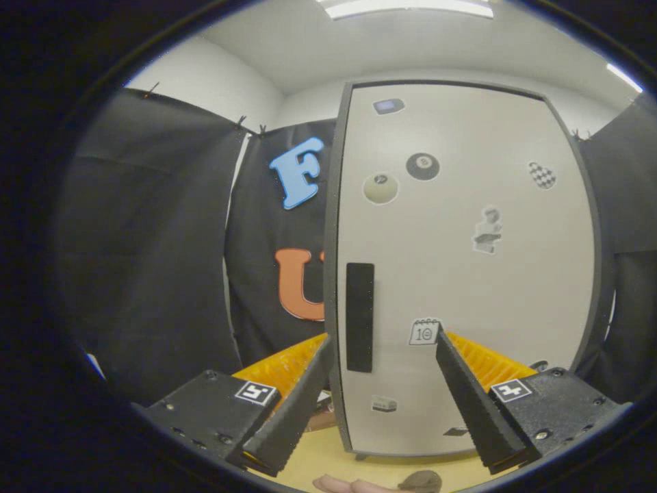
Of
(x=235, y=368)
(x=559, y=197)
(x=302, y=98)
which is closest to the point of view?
(x=559, y=197)

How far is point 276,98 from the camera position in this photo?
6.779 feet

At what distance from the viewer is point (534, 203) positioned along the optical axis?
7.63 inches

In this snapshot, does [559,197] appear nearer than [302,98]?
Yes

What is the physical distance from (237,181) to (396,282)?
1.191 m

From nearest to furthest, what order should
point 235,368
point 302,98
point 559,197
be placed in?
point 559,197
point 235,368
point 302,98

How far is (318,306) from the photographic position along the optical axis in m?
0.874

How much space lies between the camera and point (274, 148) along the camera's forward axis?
1138 millimetres

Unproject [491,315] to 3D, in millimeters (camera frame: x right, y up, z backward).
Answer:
(192, -96, -206)

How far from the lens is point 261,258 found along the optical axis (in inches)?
39.88

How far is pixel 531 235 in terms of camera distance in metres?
0.194

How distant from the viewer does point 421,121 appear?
0.273m

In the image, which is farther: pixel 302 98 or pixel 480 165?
pixel 302 98

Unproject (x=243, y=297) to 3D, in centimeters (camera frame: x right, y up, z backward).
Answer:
(-42.4, -27.4, -102.3)

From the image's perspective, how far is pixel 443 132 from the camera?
0.842ft

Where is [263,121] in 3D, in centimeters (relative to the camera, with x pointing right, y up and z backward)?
(-78.6, 152.3, -200.2)

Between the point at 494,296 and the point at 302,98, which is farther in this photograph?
the point at 302,98

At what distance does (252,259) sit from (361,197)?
85.0 cm

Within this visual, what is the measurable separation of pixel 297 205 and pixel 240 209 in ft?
1.140

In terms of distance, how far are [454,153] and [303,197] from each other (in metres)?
0.795

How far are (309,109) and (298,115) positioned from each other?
138mm

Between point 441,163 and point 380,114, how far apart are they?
149 millimetres

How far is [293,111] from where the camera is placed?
200.1 cm
